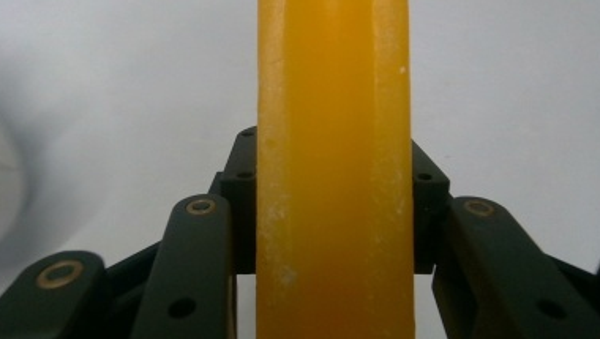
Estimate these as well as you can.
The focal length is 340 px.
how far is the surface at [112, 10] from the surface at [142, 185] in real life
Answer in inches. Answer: roughly 4.3 in
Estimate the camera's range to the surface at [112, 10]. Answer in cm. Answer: Approximately 20.4 cm.
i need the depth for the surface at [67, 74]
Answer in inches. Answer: Estimated at 7.7 in.
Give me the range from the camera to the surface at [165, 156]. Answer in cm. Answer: Estimated at 19.3 cm.
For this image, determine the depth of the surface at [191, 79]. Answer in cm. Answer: Roughly 20.0 cm from the viewpoint.
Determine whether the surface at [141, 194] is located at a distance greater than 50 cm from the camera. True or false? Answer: false
